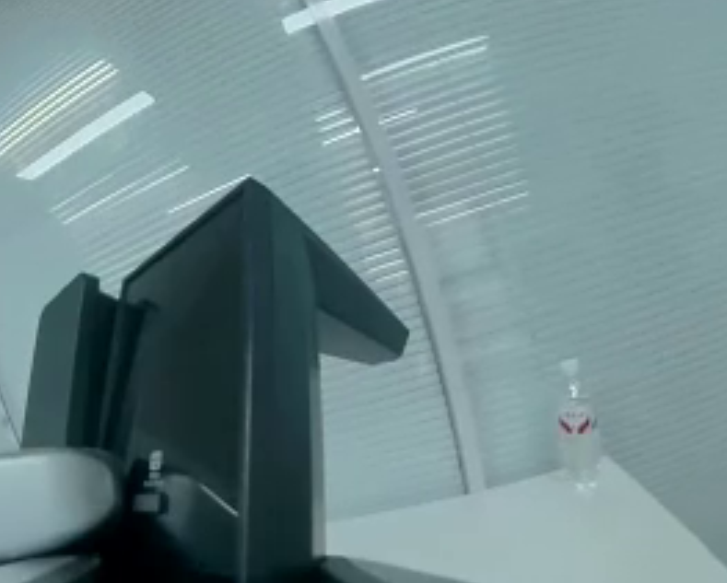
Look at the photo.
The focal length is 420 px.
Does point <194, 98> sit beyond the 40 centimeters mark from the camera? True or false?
true
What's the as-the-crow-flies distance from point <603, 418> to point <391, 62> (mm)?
798 millimeters
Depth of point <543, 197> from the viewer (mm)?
812 millimeters
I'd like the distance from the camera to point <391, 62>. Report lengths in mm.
799 millimeters
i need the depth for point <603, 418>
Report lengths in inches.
32.6 inches
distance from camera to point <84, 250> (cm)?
80.2 centimeters
